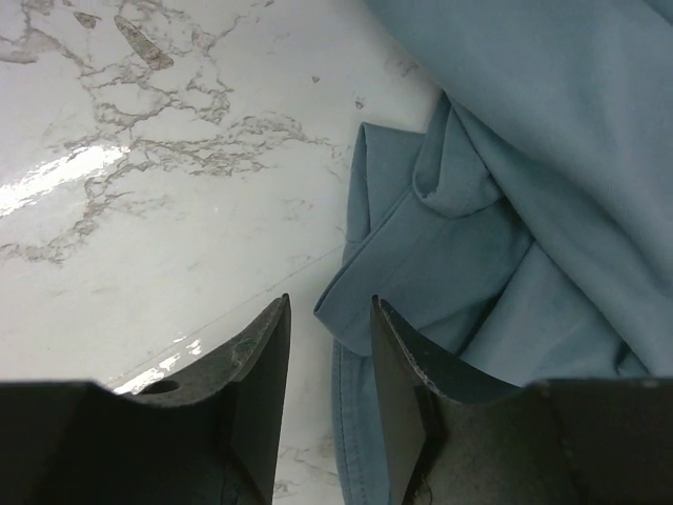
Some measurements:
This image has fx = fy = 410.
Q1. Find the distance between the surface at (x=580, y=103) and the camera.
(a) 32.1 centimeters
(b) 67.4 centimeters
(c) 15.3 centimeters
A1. c

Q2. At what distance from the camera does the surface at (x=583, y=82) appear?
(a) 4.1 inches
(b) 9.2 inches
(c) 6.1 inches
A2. c

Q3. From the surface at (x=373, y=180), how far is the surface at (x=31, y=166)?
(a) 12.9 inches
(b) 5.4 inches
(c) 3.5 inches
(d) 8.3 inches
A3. b

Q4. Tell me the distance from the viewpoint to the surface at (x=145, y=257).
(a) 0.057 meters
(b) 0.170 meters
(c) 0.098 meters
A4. b

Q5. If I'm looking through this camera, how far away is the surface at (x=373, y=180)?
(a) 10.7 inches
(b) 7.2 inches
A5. b

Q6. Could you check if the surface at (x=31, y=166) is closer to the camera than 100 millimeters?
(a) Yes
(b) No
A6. b

